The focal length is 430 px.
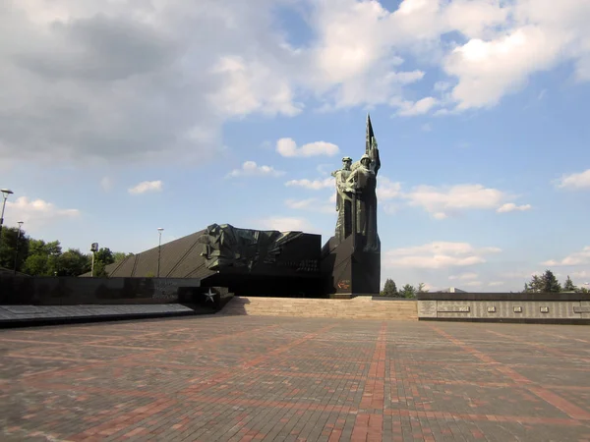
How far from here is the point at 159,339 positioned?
1143 centimetres

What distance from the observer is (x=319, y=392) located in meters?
5.86

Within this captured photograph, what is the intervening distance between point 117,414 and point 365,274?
32063 mm

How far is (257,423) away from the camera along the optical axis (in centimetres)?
443

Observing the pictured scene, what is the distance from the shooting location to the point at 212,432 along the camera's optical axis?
13.5 feet

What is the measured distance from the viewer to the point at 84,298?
62.3ft

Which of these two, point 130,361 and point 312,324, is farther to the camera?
point 312,324

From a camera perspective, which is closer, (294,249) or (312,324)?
(312,324)

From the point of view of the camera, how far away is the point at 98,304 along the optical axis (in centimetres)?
1942

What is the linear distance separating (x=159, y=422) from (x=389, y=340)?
8.99 metres

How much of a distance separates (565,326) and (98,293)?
70.6 ft

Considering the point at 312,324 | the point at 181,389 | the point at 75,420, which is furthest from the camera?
the point at 312,324

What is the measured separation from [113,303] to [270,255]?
57.7 feet

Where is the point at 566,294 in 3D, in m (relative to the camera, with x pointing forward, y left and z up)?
(20.97, -13.26, -3.57)

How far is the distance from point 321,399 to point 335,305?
66.0 ft

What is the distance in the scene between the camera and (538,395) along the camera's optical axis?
580cm

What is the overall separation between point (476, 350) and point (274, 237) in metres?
27.5

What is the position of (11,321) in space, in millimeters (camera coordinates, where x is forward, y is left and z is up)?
(13531, 8929, -3172)

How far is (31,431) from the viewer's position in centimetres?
406

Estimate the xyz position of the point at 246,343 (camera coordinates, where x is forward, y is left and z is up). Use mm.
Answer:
(10867, 1230, -3095)

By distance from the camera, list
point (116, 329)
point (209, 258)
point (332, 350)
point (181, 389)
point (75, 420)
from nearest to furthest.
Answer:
1. point (75, 420)
2. point (181, 389)
3. point (332, 350)
4. point (116, 329)
5. point (209, 258)

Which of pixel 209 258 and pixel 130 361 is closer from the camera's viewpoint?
pixel 130 361

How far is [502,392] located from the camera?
5957 millimetres
